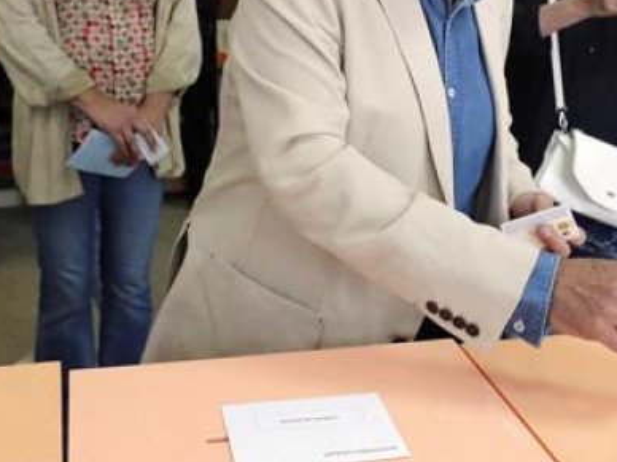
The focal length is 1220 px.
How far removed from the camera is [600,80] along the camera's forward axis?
2.86 m

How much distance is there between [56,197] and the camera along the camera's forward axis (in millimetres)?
2830

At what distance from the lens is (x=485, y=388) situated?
1.39 meters

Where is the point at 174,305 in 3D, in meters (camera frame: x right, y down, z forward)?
(-0.18, 0.10, 1.71)

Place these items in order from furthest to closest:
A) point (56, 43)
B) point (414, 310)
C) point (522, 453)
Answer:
point (56, 43)
point (414, 310)
point (522, 453)

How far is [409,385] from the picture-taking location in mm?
1397

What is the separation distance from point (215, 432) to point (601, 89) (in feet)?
6.09

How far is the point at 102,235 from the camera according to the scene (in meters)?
2.99

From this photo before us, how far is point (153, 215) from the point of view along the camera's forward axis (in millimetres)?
2974

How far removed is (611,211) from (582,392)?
15.4 inches

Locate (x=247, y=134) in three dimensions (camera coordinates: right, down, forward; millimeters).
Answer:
(-74, -120, 1516)

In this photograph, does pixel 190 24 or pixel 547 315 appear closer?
pixel 547 315

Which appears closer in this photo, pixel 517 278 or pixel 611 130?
pixel 517 278

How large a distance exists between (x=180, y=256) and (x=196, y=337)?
18 cm

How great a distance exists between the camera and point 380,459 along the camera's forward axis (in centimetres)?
121

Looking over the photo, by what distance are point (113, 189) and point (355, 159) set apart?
1.56 meters

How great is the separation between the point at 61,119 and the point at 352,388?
5.31ft

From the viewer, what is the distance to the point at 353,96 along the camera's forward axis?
150cm

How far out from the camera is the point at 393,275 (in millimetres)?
1408

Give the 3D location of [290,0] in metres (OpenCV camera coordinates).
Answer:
(-0.02, -0.28, 1.48)

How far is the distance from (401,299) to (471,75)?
0.32 meters

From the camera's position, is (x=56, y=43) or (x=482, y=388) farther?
(x=56, y=43)

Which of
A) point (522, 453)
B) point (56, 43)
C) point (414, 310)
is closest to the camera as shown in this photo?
point (522, 453)
